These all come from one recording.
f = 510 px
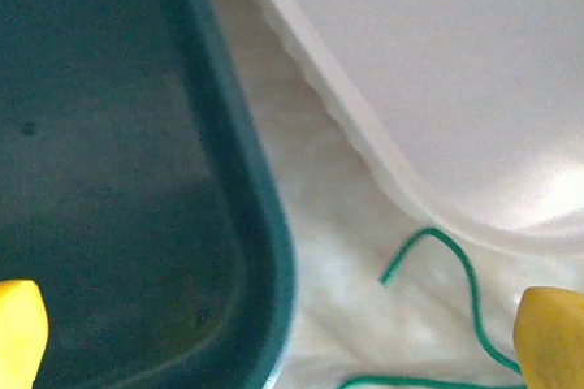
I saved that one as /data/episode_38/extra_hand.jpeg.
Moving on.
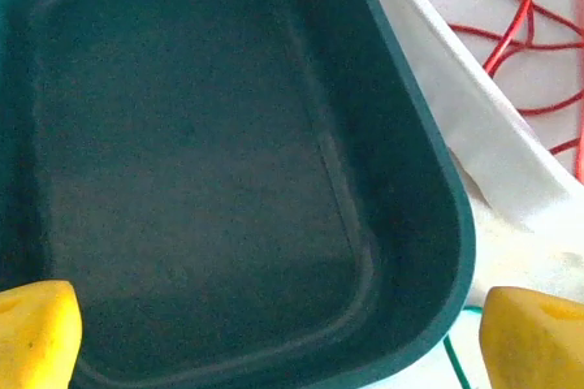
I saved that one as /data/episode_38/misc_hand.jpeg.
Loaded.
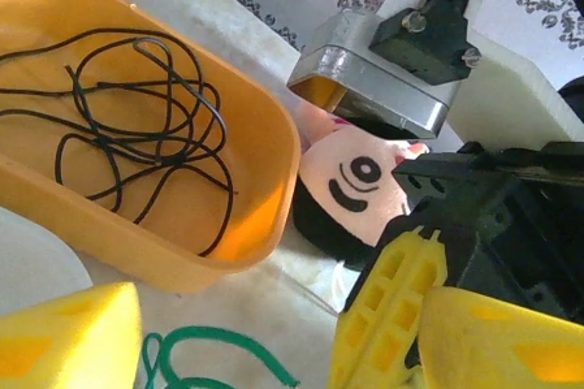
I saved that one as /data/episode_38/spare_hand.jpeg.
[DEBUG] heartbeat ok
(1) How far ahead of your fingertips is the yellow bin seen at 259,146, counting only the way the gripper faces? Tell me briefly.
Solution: About 27.3 centimetres along the axis.
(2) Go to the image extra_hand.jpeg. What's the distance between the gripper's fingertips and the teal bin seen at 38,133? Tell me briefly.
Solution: Around 14.9 centimetres, I'd say.
